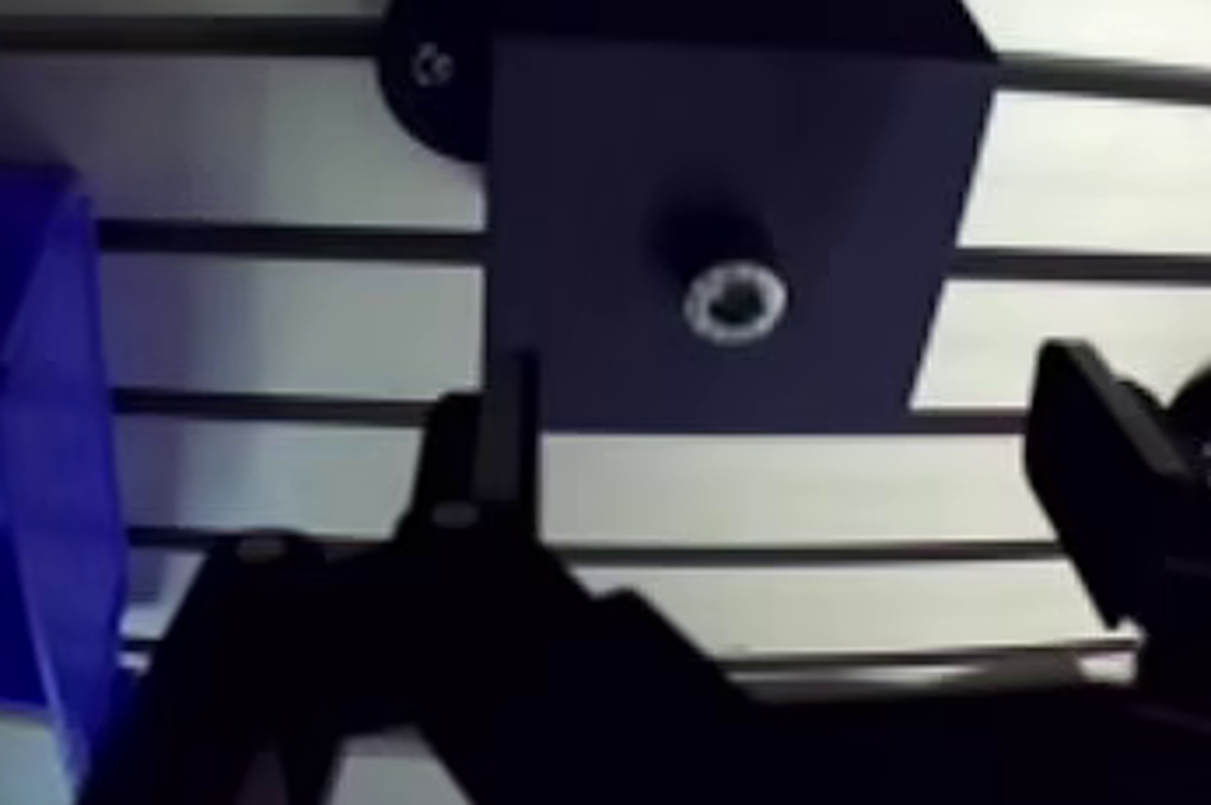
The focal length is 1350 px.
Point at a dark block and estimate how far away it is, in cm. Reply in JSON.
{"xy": [726, 155], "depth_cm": 19.6}
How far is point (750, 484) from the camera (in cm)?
33.8
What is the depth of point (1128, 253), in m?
0.304
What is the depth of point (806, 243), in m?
0.206
